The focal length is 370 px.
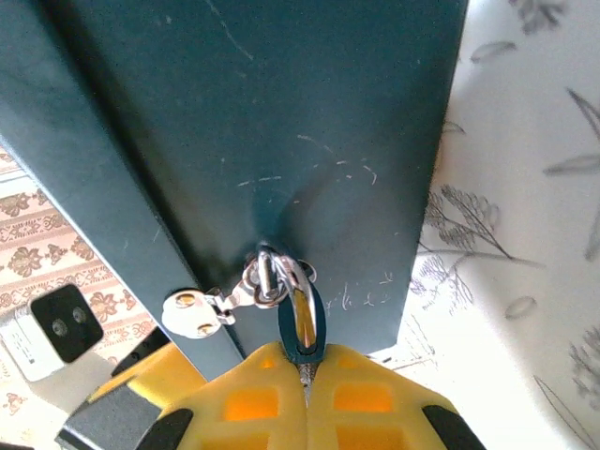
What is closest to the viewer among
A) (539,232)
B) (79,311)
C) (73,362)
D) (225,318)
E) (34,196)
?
(539,232)

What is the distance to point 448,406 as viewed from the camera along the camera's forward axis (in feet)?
0.21

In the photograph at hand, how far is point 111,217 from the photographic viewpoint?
0.07m

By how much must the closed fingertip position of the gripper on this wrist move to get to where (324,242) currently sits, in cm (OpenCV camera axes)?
(0.5, -3.1, 0.3)

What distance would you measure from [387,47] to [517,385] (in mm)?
71

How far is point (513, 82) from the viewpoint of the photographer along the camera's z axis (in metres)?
0.05

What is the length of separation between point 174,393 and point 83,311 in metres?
0.12

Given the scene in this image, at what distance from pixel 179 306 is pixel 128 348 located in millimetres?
808

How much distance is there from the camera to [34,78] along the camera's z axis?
55 millimetres

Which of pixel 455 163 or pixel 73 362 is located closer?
pixel 455 163

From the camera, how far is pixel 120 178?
69 millimetres

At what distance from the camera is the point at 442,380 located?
115 millimetres

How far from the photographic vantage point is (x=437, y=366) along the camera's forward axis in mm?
117

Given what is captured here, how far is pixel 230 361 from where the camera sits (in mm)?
128

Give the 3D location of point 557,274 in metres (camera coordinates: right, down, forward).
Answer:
(0.040, 0.008, 0.056)

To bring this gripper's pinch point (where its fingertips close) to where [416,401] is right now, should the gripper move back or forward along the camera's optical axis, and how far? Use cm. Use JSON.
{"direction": "back", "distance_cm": 2.9}

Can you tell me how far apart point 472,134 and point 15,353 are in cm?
24.2

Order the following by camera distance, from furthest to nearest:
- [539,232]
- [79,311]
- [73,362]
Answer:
[79,311] > [73,362] > [539,232]

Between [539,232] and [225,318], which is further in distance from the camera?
[225,318]

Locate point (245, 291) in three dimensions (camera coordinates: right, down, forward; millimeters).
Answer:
(-15, 17, 95)

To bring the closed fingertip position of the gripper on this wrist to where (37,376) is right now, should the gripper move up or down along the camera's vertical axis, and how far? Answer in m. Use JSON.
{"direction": "down", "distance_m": 0.046}

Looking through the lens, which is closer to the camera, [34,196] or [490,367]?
[490,367]

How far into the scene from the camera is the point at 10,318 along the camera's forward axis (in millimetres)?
194

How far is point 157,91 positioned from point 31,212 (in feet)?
3.12

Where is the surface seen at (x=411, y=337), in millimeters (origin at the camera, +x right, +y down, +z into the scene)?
(40, 41, 135)

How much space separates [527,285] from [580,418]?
0.075 ft

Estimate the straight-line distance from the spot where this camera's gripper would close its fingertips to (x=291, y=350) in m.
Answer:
0.01
